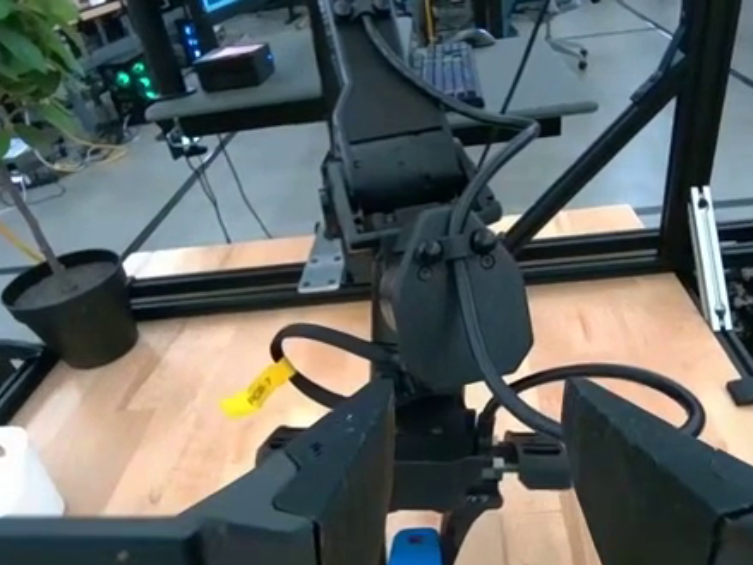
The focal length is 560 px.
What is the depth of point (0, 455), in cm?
45.7
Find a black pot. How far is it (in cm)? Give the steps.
Position in the image: (76, 309)
Edges: (61, 280), (91, 365)
Size in pixels = sqrt((91 - 61)**2 + (365 - 280)**2) = 90 px
Physical size ~ 10.0 cm
Distance from the camera = focal length * physical size / size in pixels = 560 * 10.0 / 90 = 62.2 cm
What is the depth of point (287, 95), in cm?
98.0
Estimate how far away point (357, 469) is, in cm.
7.4
